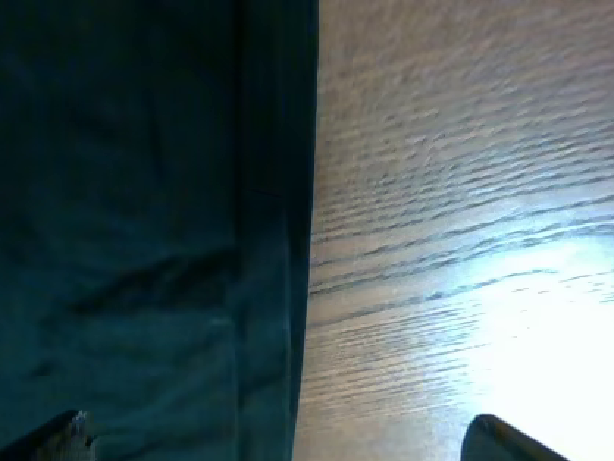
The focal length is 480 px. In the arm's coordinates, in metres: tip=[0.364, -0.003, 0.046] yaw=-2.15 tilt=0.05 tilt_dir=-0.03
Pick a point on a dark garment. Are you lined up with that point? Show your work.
Dark garment: at (65, 141)
Going straight down, the gripper lands at: (282, 313)
Offset right in the image ≈ -0.059 m
Offset up in the image ≈ 0.050 m
Image right, in the arm's axes = (cos(yaw), sin(yaw)) = (cos(-2.15), sin(-2.15)) = (-0.547, -0.837)
Image up, in the arm's axes = (-sin(yaw), cos(yaw)) = (0.837, -0.547)
Move = offset right × image right + offset up × image up = -0.059 × (-0.547, -0.837) + 0.050 × (0.837, -0.547) = (0.074, 0.022) m
New position = tip + move = (0.364, -0.003) + (0.074, 0.022) = (0.438, 0.019) m
Distance to move = √(0.074² + 0.022²) = 0.077 m
Lined up (within 0.02 m)? 0.077 ≥ 0.02, so no
